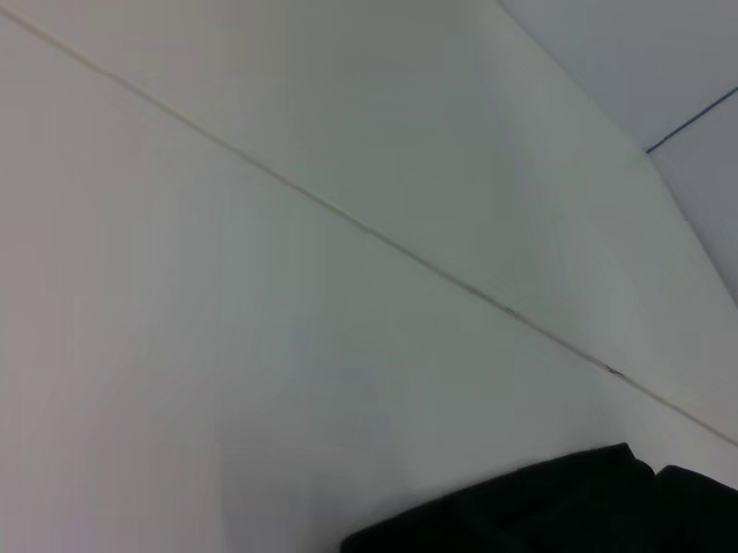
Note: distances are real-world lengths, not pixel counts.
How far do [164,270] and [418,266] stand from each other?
6.07 inches

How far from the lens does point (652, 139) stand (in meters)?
1.07

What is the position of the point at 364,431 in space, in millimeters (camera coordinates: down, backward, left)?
(53, -248, -1)

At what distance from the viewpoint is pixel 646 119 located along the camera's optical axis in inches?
41.01

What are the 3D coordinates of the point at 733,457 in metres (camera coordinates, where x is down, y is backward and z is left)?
(0.135, -0.538, -0.283)

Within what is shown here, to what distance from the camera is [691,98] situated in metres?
1.02

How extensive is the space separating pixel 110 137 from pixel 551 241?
35.9 cm

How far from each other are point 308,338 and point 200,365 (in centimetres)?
5.3

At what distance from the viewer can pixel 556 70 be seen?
3.022 ft

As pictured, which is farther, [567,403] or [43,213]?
[567,403]

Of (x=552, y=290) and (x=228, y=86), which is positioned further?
(x=552, y=290)

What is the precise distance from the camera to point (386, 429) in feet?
0.85

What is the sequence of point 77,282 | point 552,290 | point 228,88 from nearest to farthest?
1. point 77,282
2. point 228,88
3. point 552,290

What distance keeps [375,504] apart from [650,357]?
0.37 meters

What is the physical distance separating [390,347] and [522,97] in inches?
19.45

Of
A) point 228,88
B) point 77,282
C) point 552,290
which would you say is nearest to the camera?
point 77,282

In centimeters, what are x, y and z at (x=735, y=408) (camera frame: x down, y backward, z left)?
(11.2, -62.2, -32.7)

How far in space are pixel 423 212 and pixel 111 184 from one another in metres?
0.20

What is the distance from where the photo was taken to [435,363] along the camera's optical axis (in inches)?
12.11

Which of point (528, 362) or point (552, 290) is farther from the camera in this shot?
point (552, 290)

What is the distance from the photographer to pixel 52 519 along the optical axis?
0.16 m

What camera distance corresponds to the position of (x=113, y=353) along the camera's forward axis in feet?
0.63

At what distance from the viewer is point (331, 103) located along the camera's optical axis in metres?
0.38
